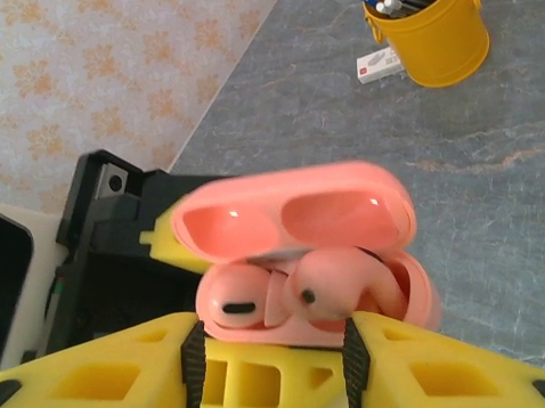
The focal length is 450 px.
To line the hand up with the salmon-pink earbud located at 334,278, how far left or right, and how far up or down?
1.3 centimeters to the right; 0.9 centimeters up
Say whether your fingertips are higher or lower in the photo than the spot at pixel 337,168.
lower
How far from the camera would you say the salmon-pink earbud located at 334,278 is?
9.5 centimeters
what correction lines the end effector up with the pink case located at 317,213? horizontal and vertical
1.0 centimeters to the right; 1.7 centimeters up
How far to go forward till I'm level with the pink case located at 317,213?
1.9 centimeters
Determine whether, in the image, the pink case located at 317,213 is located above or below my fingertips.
above
